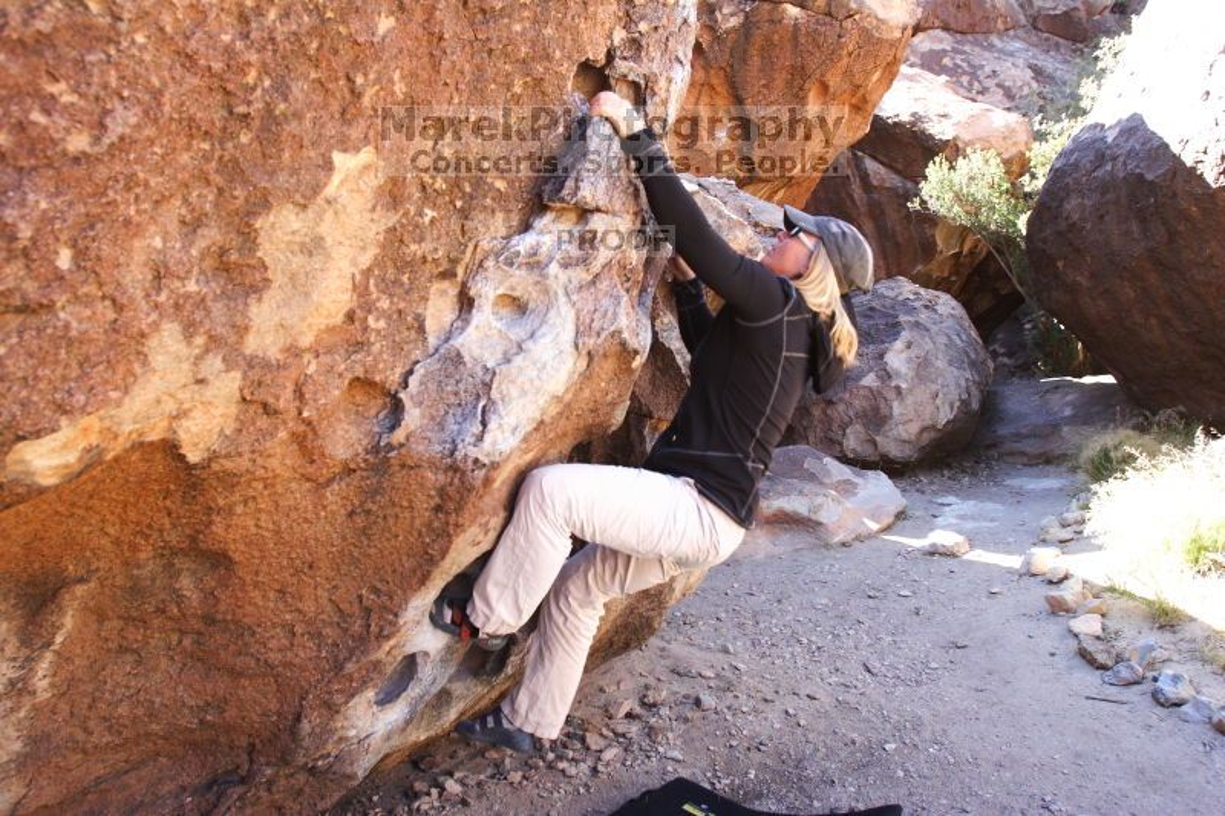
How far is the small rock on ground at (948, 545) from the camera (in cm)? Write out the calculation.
Opposite edges: (923, 540), (970, 546)
Physical size ≈ 24.5 cm
Size in the image = sqrt((970 - 923)^2 + (546 - 540)^2) = 47 px
Focal length ≈ 1000 px
Depth = focal length * physical size / size in the image = 1000 * 24.5 / 47 = 521.3 cm
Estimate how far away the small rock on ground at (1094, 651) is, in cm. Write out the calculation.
Opposite edges: (1077, 652), (1117, 652)
Physical size ≈ 15.3 cm
Size in the image = 1117 - 1077 = 40 px
Depth = focal length * physical size / size in the image = 1000 * 15.3 / 40 = 382.5 cm
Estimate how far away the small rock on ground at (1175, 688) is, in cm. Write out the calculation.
Opposite edges: (1151, 692), (1195, 692)
Physical size ≈ 15.5 cm
Size in the image = 1195 - 1151 = 44 px
Depth = focal length * physical size / size in the image = 1000 * 15.5 / 44 = 352.3 cm
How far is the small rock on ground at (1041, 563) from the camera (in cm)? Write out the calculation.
Opposite edges: (1023, 560), (1058, 560)
Physical size ≈ 16.5 cm
Size in the image = 1058 - 1023 = 35 px
Depth = focal length * physical size / size in the image = 1000 * 16.5 / 35 = 471.4 cm
